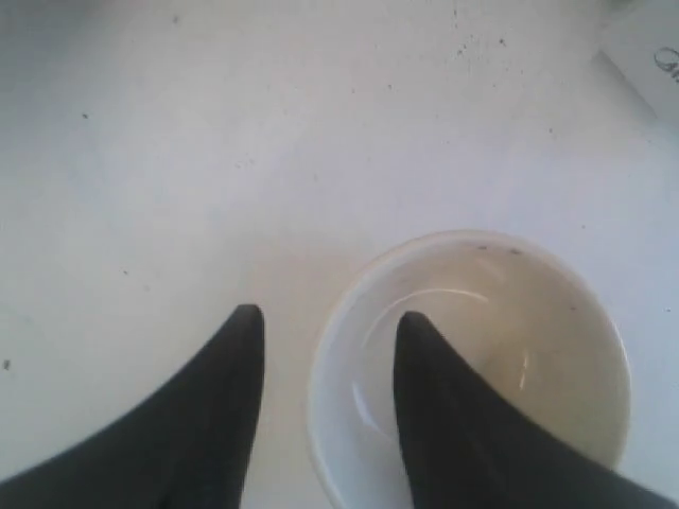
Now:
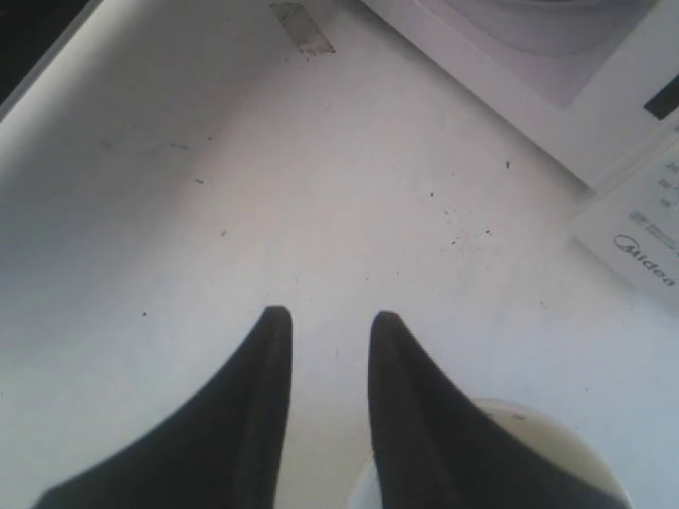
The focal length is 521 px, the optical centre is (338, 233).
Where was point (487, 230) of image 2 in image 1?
[501, 39]
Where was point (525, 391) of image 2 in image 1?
[519, 225]
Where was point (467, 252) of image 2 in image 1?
[474, 66]
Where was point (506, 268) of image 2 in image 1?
[518, 87]
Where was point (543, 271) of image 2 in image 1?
[559, 93]
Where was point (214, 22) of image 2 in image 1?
out of view
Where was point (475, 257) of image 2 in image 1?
[484, 71]
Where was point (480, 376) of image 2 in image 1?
[472, 208]
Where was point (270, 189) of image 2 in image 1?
out of view
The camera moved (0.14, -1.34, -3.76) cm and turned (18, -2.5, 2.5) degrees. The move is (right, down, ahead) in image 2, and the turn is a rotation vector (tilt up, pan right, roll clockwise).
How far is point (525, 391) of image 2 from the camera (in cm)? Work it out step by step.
In image 1: (519, 225)
Lens distortion: small
Without the rotation = (519, 225) rotated by (-18, 2.5, -2.5) degrees = (557, 386)
Parallax in x = 557 - 525 = 32 px
Pixels from centre = 557 - 338 = 219 px
Depth = (focal length * move right - pixels from centre * move ahead) / parallax = (521 * 0.14 - 219 * (-3.76)) / 32 = (72.94 - (-823.44)) / 32 = 896.38 / 32 = 28.0 cm
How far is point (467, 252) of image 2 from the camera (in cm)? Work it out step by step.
In image 1: (474, 66)
Lens distortion: small
Without the rotation = (474, 66) rotated by (-18, 2.5, -2.5) degrees = (488, 228)
Parallax in y = 228 - 252 = -24 px
Pixels from centre = 228 - 233 = -5 px
Depth = (focal length * move down - pixels from centre * move ahead) / parallax = (521 * (-1.34) - (-5) * (-3.76)) / (-24) = (-698.14 - 18.8) / (-24) = -716.94 / (-24) = 29.9 cm
